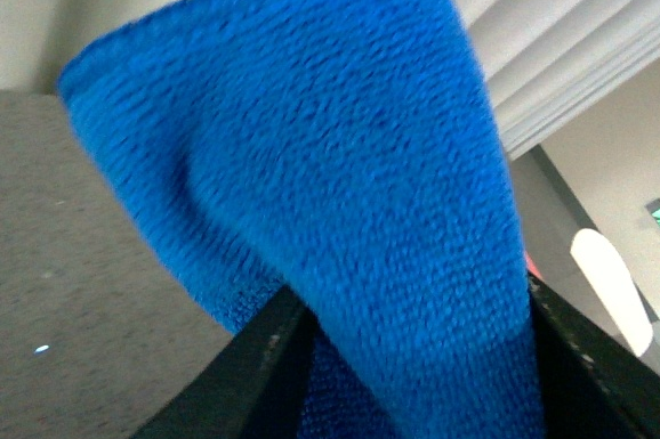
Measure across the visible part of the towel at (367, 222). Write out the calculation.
True span ≈ 6.6 cm
Opposite edges: (189, 292), (504, 169)
Span in pixels = √((504 − 189)² + (292 − 169)²) = 338 px
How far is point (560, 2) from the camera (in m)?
0.616
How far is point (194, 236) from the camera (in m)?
0.087
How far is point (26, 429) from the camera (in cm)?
27.6
